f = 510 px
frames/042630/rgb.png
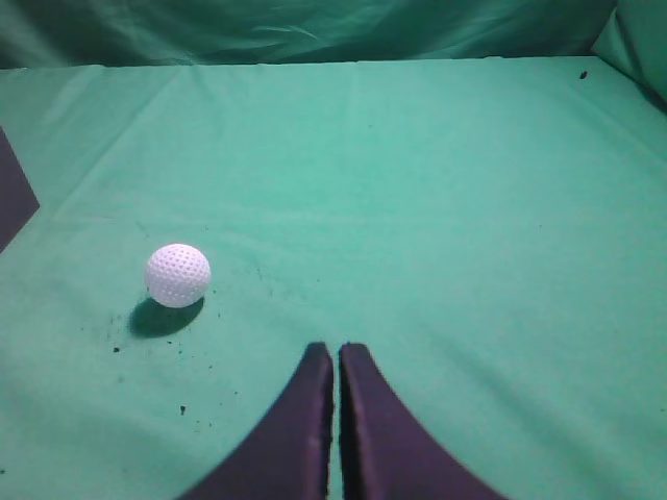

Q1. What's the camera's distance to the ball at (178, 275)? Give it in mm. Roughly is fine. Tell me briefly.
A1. 300 mm.

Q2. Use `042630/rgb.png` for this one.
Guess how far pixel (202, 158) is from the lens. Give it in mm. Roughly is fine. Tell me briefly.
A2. Maybe 476 mm.

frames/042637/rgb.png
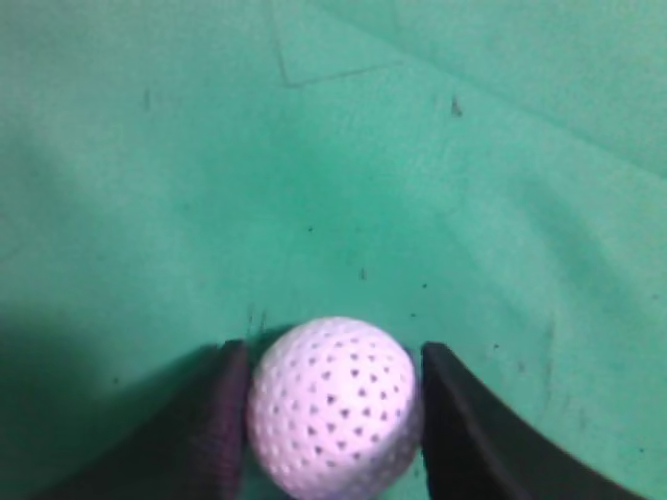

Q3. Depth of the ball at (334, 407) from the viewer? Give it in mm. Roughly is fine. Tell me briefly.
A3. About 98 mm.

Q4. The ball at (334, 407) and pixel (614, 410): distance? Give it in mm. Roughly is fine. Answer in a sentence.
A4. I get 84 mm.

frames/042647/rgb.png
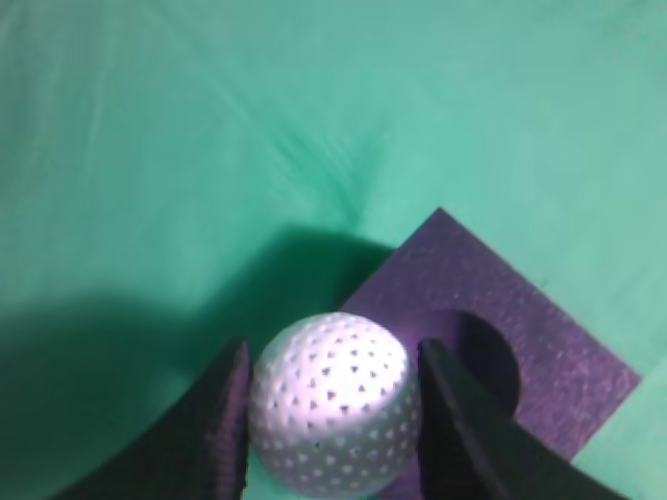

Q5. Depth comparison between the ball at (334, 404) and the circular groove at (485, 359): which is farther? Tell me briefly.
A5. The circular groove.

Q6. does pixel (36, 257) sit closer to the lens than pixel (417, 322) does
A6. no

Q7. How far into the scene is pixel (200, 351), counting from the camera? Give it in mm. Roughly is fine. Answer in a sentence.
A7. The camera is 270 mm from pixel (200, 351).

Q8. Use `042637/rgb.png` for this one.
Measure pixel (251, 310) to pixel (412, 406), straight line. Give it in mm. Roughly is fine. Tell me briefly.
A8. ~49 mm

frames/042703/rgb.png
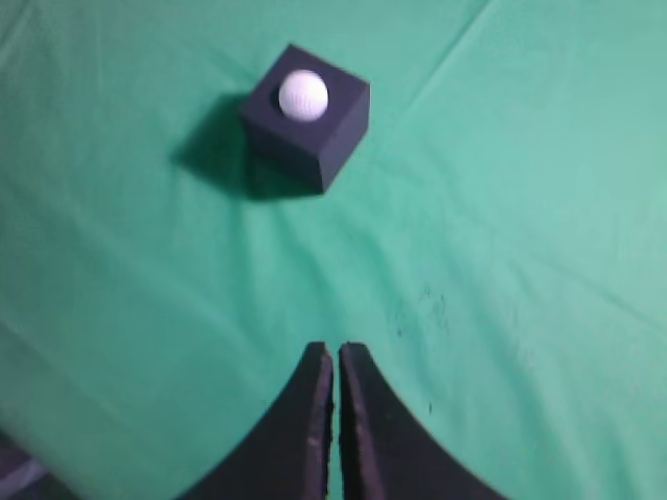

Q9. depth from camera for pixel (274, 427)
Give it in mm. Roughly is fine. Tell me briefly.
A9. Somewhere near 80 mm.

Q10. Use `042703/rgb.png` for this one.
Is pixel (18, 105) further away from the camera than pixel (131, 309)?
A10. yes

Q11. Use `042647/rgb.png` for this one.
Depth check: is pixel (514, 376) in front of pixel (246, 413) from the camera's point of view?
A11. no

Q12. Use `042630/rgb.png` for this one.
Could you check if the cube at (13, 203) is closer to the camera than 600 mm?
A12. yes

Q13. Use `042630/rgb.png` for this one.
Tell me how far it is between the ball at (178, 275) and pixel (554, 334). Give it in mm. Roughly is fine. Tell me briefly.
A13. About 218 mm, straight-line.

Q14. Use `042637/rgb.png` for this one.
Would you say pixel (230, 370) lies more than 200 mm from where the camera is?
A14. no

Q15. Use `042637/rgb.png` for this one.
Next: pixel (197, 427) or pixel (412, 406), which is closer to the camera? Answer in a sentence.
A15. I'd say pixel (197, 427).

